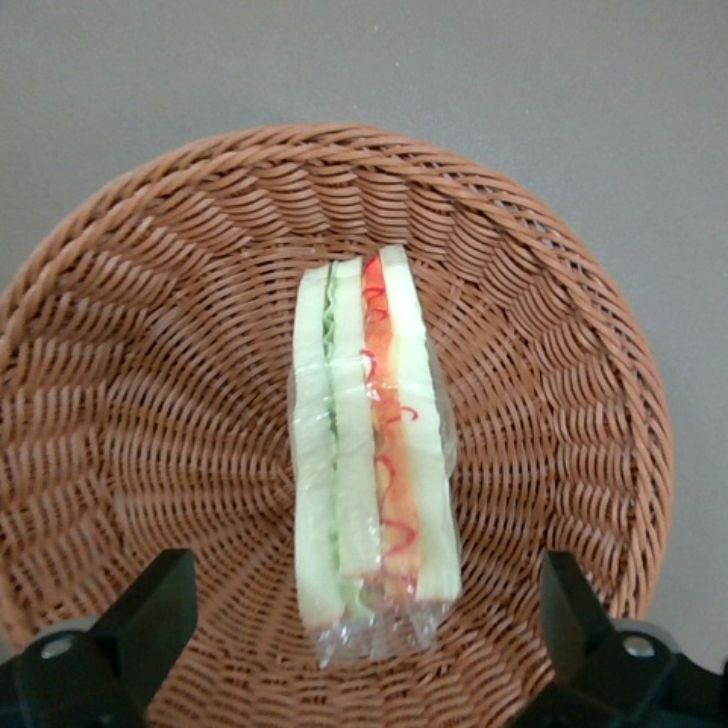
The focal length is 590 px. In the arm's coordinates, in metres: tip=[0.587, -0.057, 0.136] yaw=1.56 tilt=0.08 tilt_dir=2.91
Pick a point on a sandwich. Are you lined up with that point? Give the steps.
Sandwich: pixel (370, 455)
Where the gripper would land: (374, 551)
Offset right in the picture ≈ -0.001 m
Offset up in the picture ≈ 0.024 m
Picture right, in the arm's axes = (cos(yaw), sin(yaw)) = (cos(1.56), sin(1.56)) = (0.011, 1.000)
Picture up, in the arm's axes = (-sin(yaw), cos(yaw)) = (-1.000, 0.011)
Move = offset right × picture right + offset up × picture up = -0.001 × (0.011, 1.000) + 0.024 × (-1.000, 0.011) = (-0.024, -0.001) m
Goal = tip + move = (0.587, -0.057) + (-0.024, -0.001) = (0.563, -0.058) m
Length of the move = √((-0.024)² + (-0.001)²) = 0.024 m
Lined up (within 0.02 m)? 0.024 ≥ 0.02, so no
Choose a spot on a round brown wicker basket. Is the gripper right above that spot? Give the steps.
Round brown wicker basket: pixel (126, 379)
Where the gripper would land: (374, 551)
Offset right in the picture ≈ -0.121 m
Offset up in the picture ≈ 0.041 m
Picture right, in the arm's axes = (cos(yaw), sin(yaw)) = (cos(1.56), sin(1.56)) = (0.011, 1.000)
Picture up, in the arm's axes = (-sin(yaw), cos(yaw)) = (-1.000, 0.011)
Move = offset right × picture right + offset up × picture up = -0.121 × (0.011, 1.000) + 0.041 × (-1.000, 0.011) = (-0.042, -0.121) m
Goal = tip + move = (0.587, -0.057) + (-0.042, -0.121) = (0.545, -0.178) m
Length of the move = √((-0.042)² + (-0.121)²) = 0.128 m
Lined up (within 0.02 m)? 0.128 ≥ 0.02, so no
